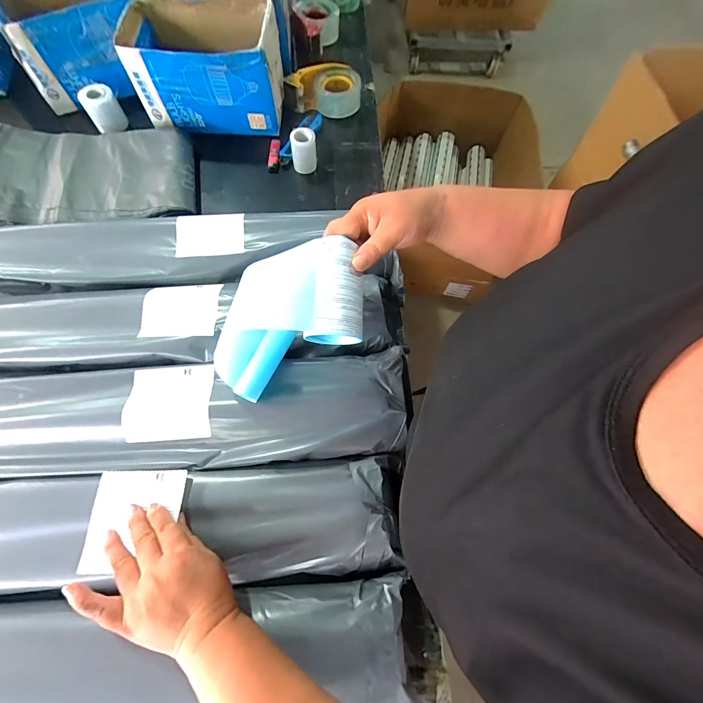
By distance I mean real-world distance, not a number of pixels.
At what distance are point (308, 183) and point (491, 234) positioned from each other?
0.465m

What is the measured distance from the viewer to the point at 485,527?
197 millimetres

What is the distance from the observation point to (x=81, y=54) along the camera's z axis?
693 millimetres

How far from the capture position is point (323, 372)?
0.437m

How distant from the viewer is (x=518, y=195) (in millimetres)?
377

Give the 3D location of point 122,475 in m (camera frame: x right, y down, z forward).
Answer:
(-0.263, 0.141, 0.376)

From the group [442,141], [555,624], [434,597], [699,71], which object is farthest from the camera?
[442,141]

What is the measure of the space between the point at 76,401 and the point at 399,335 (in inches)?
18.36

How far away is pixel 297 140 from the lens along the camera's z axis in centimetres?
65.6

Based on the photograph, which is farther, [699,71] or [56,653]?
[699,71]

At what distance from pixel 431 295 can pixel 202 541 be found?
139.7 centimetres

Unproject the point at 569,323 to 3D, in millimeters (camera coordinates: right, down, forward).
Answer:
(133, -17, 212)

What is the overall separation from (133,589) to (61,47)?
0.998 metres

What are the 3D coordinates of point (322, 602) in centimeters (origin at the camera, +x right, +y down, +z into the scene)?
(-3.3, 27.5, 36.9)

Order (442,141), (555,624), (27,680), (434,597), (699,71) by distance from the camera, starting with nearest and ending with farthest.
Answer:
(555,624) < (434,597) < (27,680) < (699,71) < (442,141)

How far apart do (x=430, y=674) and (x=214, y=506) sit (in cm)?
34.1

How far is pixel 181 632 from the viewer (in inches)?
11.56

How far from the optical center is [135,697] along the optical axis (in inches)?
13.07

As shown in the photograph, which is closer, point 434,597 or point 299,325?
point 434,597

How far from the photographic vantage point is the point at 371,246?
1.139 ft

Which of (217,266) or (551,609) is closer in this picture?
(551,609)

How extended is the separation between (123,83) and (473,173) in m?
1.595

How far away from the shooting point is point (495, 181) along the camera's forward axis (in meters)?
2.027
